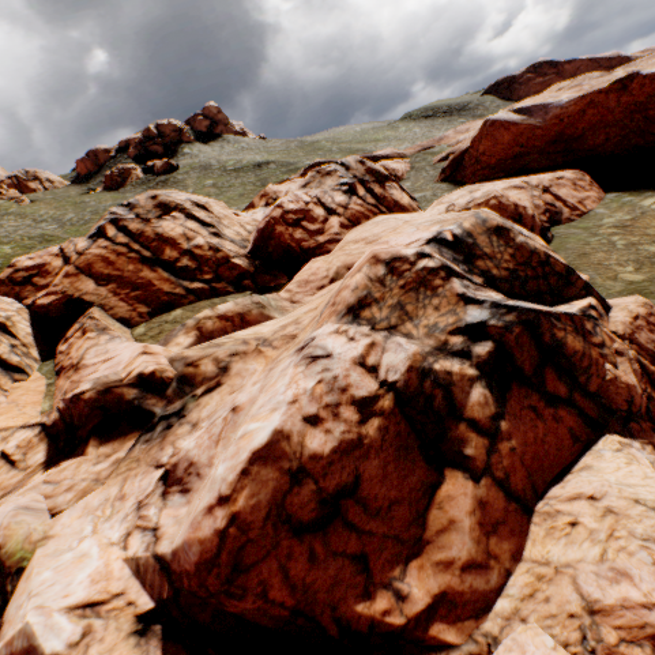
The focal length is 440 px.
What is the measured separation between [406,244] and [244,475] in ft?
29.7

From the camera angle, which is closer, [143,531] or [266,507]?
[266,507]

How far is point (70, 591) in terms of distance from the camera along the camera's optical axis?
1019cm

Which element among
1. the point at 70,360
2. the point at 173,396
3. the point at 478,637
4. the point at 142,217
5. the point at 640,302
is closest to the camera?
the point at 478,637

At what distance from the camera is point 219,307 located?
22.5 meters

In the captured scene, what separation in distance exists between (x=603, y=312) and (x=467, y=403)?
23.3 ft

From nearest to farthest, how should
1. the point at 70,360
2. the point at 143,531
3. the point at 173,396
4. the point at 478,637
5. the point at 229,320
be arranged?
the point at 478,637 → the point at 143,531 → the point at 173,396 → the point at 229,320 → the point at 70,360

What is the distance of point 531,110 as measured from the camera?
122 ft

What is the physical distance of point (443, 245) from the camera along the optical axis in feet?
43.7

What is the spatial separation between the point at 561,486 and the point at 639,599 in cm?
274

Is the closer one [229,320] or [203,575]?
[203,575]

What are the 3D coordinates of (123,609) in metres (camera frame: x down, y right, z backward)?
(6.22, -4.47, -9.98)

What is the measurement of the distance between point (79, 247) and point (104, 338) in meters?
9.36

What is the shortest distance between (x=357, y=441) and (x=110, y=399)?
1213cm

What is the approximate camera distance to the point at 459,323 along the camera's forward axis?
36.7 ft

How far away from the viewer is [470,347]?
1064 cm

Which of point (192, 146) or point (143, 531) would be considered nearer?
point (143, 531)

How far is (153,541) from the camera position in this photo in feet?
36.8

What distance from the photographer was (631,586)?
6.87 m

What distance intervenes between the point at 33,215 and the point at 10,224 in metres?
4.17

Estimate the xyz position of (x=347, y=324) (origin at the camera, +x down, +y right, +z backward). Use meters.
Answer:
(-0.09, 0.63, -12.68)

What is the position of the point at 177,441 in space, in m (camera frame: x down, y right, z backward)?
(3.78, -4.91, -14.81)

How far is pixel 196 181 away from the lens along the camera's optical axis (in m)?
65.7
